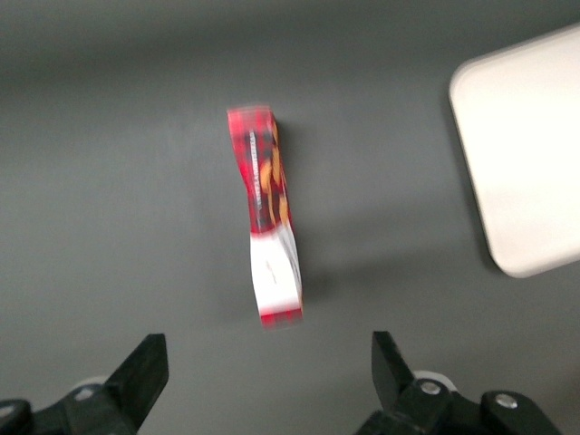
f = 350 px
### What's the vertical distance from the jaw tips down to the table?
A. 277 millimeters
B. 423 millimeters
A

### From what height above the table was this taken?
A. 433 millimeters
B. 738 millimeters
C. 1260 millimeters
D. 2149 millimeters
A

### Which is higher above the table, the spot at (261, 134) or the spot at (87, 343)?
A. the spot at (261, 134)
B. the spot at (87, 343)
A

